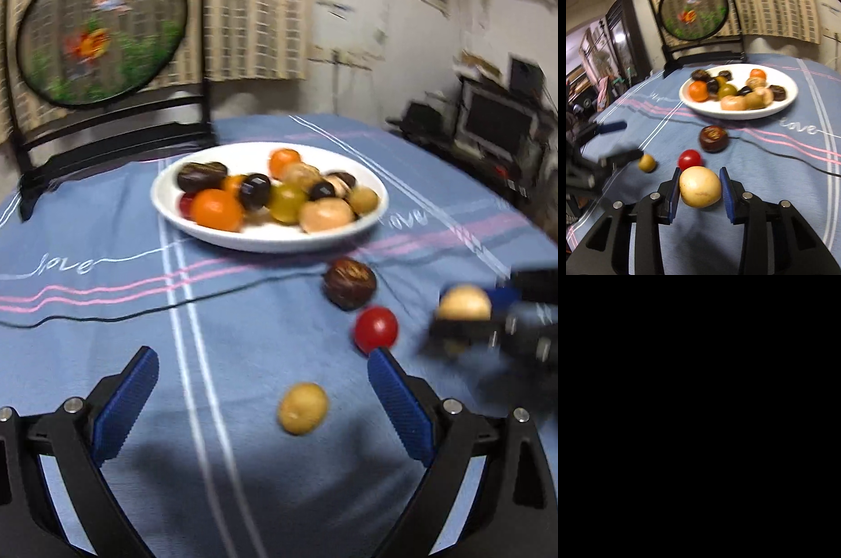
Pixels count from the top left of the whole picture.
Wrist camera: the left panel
<question>I'd like the distance from the camera to the white plate at pixel (271, 243).</question>
<answer>about 20.3 centimetres</answer>
<question>Which has the lower depth value, point (279, 464) or point (166, 375)?</question>
<answer>point (279, 464)</answer>
<question>Determine whether the pale yellow fruit at pixel (464, 302) or point (56, 286) is closer to the camera.</question>
<answer>the pale yellow fruit at pixel (464, 302)</answer>
<question>How far from the small yellow fruit at pixel (302, 408) is the pale yellow fruit at pixel (464, 302)?</question>
<answer>about 10.6 centimetres</answer>
<question>Is it the case that the small yellow fruit at pixel (302, 408) lies farther from the camera than point (294, 84)? Return a boolean.</question>
<answer>false</answer>
<question>What depth does the camera see point (313, 385) at?</question>
<answer>about 13.8 centimetres</answer>
<question>What's the camera's distance to point (230, 223)?</question>
<answer>about 23.0 centimetres</answer>
